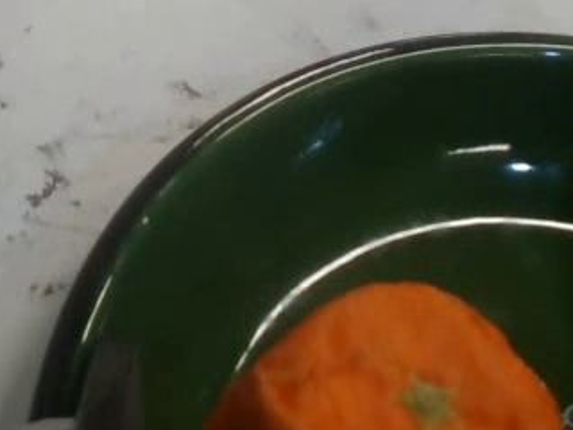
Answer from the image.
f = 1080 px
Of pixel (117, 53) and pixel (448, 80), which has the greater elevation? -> Pixel (448, 80) is higher.
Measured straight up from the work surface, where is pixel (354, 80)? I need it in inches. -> Its height is 1.2 inches.
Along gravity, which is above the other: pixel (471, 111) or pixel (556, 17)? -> It's pixel (471, 111).
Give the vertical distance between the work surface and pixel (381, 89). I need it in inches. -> It's 1.1 inches up.
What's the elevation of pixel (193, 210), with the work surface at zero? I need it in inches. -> Its height is 0.7 inches.
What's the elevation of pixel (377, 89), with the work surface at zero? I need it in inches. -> It's 1.1 inches up.
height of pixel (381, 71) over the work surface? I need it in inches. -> It's 1.2 inches up.
